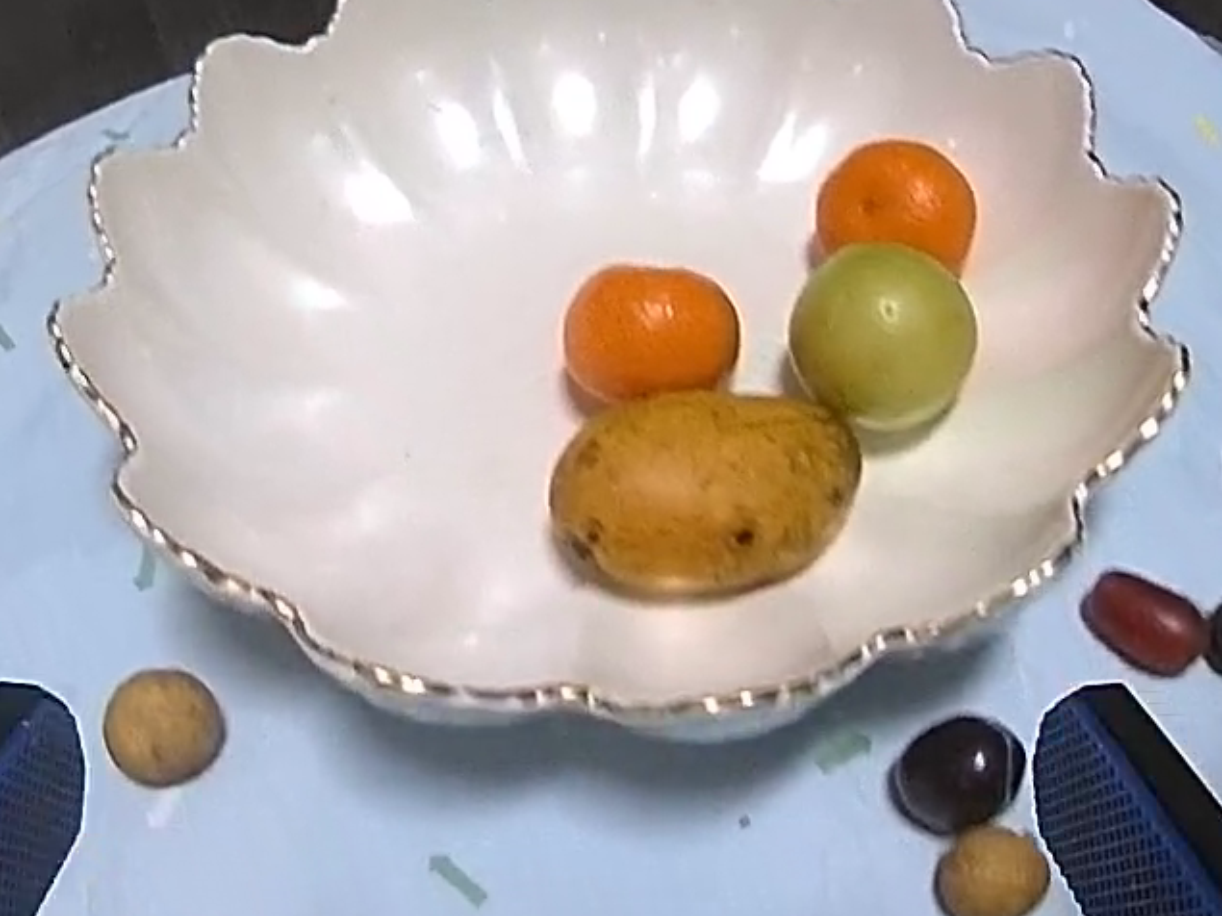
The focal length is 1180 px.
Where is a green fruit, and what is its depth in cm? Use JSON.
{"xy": [880, 333], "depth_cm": 27.9}
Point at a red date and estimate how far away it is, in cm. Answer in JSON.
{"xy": [1145, 614], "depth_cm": 25.3}
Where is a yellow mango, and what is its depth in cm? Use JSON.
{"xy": [703, 489], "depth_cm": 25.8}
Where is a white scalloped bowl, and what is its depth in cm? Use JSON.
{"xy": [339, 281], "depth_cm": 35.4}
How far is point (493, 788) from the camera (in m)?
0.25
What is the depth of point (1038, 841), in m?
0.23
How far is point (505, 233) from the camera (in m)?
0.37
